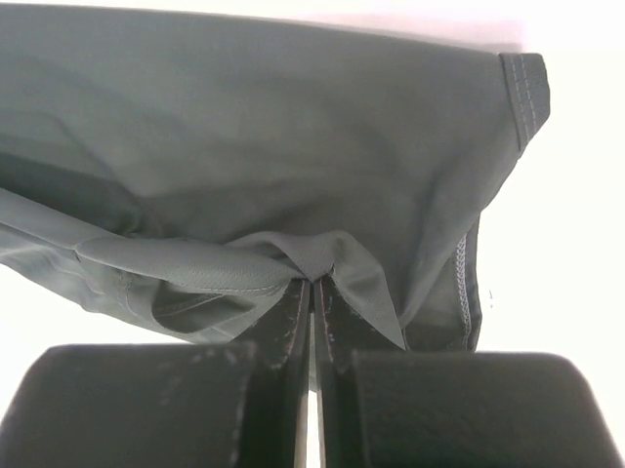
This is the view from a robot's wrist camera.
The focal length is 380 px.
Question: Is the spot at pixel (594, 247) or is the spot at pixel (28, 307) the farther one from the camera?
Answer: spot at pixel (28, 307)

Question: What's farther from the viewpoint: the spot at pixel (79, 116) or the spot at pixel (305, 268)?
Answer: spot at pixel (79, 116)

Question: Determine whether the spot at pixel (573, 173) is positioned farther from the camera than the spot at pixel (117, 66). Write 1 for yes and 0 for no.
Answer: 0

